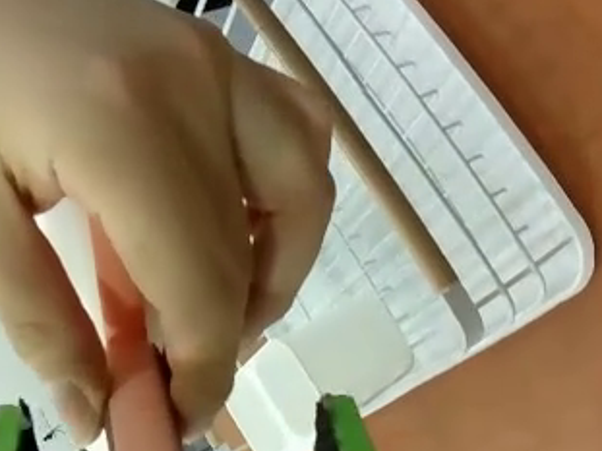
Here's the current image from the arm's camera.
Prompt: Estimate the camera's range to the surface at x=248, y=97.
A) 17.5 centimeters
B) 33.9 centimeters
C) 65.5 centimeters
Response: A

Prompt: depth of the surface at x=357, y=229
A) 109.0 centimeters
B) 60.9 centimeters
C) 195.0 centimeters
D) 34.1 centimeters
Response: B

Prompt: How much more distant than the surface at x=544, y=49 is the surface at x=519, y=442?
A) 49.6 centimeters
B) 25.4 centimeters
C) 6.7 centimeters
D) 13.0 centimeters
Response: D

Prompt: how far is the surface at x=432, y=70 from the surface at x=519, y=442 in real life
A) 3.4 centimeters
B) 30.0 centimeters
C) 14.5 centimeters
D) 7.0 centimeters
Response: B

Prompt: How far are the surface at x=357, y=229 and the surface at x=281, y=180 from each other?
A) 43.3 centimeters
B) 162.5 centimeters
C) 22.3 centimeters
D) 83.9 centimeters
Response: A

